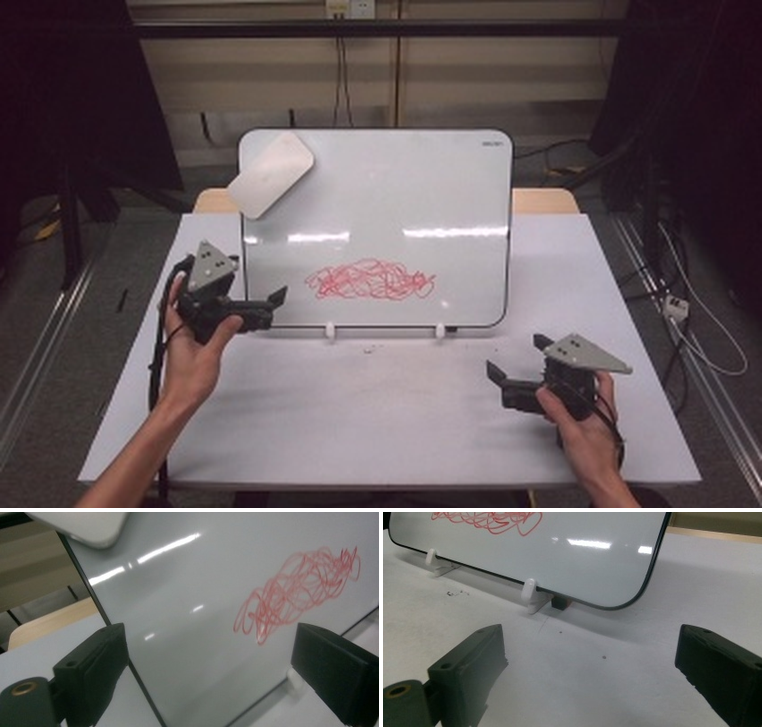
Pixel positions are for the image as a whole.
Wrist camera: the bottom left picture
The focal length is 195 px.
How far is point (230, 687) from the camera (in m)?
0.17
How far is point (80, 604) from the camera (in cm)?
39.8
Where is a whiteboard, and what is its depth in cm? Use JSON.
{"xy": [187, 637], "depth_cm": 15.7}
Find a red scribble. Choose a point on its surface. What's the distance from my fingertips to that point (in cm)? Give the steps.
Where the fingertips would meet: at (206, 632), depth: about 11.4 cm
Red scribble: at (303, 588), depth: about 20.4 cm
Forward = object depth - fingertip depth = 20.4 - 11.4 = 9.0 cm
Right of the fingertips: about 11.1 cm
Down from the fingertips: about -4.0 cm
Distance = sqrt(forward^2 + right^2 + down^2) = sqrt(9.0^2 + 11.1^2 + (-4.0)^2) = 14.8 cm
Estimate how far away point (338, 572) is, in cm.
22.3
